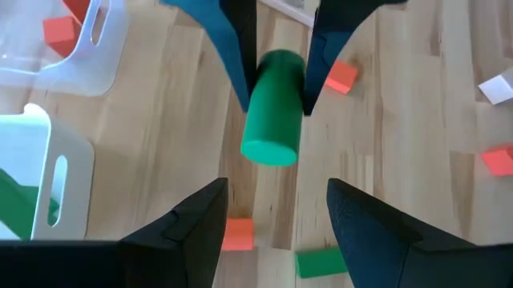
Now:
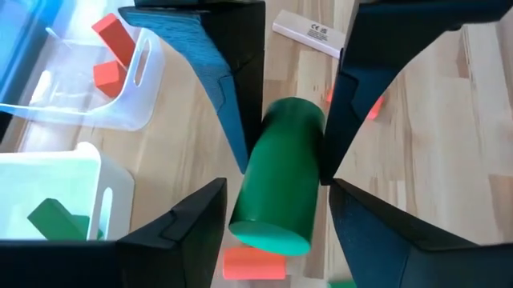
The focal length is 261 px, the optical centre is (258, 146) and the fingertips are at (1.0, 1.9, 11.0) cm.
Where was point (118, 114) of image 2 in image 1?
[73, 76]
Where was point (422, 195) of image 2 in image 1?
[389, 170]
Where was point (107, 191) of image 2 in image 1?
[61, 160]
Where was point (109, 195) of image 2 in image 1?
[63, 164]
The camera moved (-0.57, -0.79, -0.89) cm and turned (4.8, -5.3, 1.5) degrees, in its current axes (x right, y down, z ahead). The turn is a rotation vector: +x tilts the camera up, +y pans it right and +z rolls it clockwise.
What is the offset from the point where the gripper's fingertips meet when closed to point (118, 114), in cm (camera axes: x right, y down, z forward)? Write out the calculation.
In image 1: (73, 76)
Lens distortion: small
Without the rotation = (73, 76) rotated by (-4.8, 5.3, -1.5) degrees = (109, 106)
Parallax in x = 109 - 118 = -9 px, too small to triangulate
Depth ≈ 27.9 cm
Right of the camera ≈ -15.2 cm
Down from the camera ≈ -3.4 cm
From the fingertips = (right, down, depth) - fingertips = (-15.2, -3.4, 27.9) - (1.0, 1.9, 11.0) = (-16.2, -5.3, 16.9) cm
Between the fingers? no
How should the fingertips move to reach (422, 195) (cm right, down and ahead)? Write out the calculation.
In image 1: (389, 170)
Lens distortion: small
Without the rotation = (389, 170) rotated by (-4.8, 5.3, -1.5) degrees = (423, 190)
Parallax in y = 190 - 195 = -5 px, too small to triangulate
Depth ≈ 29.1 cm
Right of the camera ≈ 18.6 cm
Down from the camera ≈ 5.6 cm
From the fingertips = (right, down, depth) - fingertips = (18.6, 5.6, 29.1) - (1.0, 1.9, 11.0) = (17.6, 3.7, 18.1) cm
Between the fingers? no
